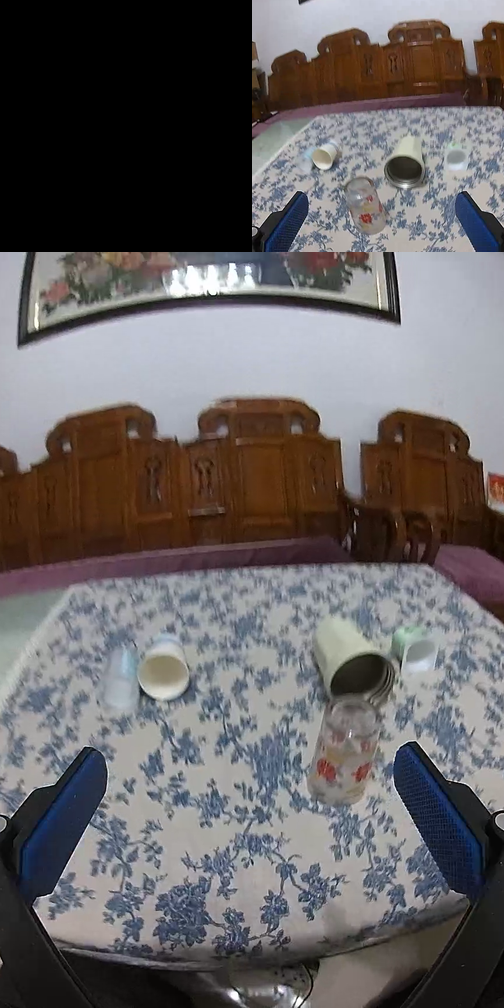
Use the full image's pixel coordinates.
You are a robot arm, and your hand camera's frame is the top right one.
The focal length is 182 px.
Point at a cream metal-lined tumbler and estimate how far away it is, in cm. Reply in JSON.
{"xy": [407, 164], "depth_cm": 42.9}
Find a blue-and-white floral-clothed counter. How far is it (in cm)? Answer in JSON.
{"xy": [412, 245], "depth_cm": 28.5}
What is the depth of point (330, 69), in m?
1.58
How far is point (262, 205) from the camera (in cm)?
41.2
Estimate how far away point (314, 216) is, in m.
0.37
